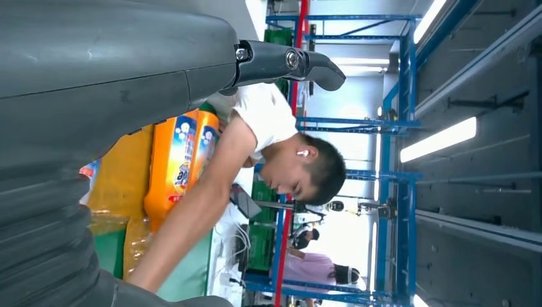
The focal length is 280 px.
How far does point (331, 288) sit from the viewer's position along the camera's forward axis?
2.259 meters
